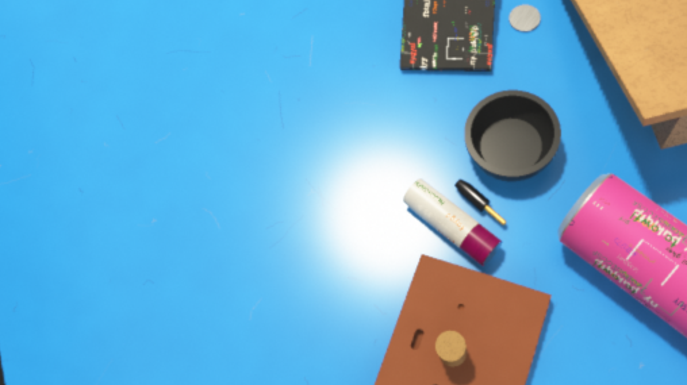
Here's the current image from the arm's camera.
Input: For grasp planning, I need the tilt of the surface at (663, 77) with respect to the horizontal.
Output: 18°
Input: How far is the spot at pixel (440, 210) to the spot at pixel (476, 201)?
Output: 1.1in
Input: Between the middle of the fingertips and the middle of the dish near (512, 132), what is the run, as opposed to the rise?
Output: 8.2in
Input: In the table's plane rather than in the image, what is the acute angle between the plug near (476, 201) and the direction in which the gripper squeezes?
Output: 46°
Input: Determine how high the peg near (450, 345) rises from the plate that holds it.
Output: 1.1in
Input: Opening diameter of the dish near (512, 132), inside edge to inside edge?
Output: 2.2in
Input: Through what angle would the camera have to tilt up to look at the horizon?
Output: 66°
